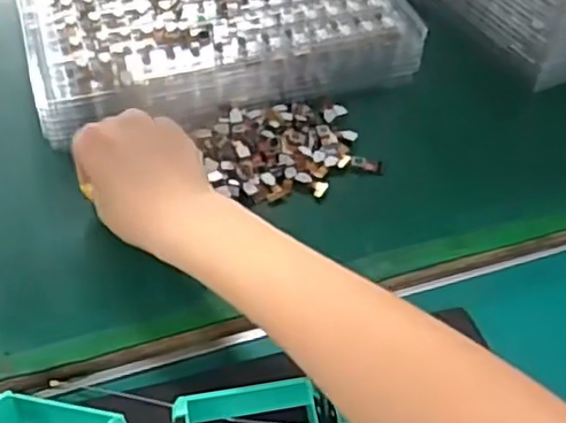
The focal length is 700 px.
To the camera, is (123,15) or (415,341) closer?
(415,341)

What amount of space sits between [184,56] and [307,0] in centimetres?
12.2

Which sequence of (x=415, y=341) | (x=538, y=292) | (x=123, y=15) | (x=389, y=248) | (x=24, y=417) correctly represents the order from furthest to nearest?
1. (x=538, y=292)
2. (x=123, y=15)
3. (x=389, y=248)
4. (x=24, y=417)
5. (x=415, y=341)

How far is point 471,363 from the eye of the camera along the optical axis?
0.276 meters

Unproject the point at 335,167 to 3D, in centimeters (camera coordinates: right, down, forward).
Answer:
(3.5, -3.0, 49.5)

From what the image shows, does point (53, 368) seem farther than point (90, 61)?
No

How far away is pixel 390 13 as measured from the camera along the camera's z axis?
0.558 meters

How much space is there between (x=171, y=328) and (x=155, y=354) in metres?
0.018

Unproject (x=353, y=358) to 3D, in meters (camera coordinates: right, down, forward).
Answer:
(0.029, 0.061, 0.294)

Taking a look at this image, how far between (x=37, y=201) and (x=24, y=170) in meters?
0.041

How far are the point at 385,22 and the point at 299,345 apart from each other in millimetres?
318

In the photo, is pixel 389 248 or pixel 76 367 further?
pixel 389 248

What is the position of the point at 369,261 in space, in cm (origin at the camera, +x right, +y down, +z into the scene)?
(5.3, 3.2, 44.7)

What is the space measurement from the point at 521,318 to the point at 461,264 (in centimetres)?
56.4

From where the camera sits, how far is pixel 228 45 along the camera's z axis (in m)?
0.519

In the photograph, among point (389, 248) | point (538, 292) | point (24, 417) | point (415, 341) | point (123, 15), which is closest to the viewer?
point (415, 341)

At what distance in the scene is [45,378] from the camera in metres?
0.375

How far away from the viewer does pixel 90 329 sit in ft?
1.299

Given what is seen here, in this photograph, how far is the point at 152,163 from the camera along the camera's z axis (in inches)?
14.77

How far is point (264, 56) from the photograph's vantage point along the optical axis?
521 millimetres

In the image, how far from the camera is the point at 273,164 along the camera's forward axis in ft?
1.602

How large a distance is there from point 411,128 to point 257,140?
4.97 inches
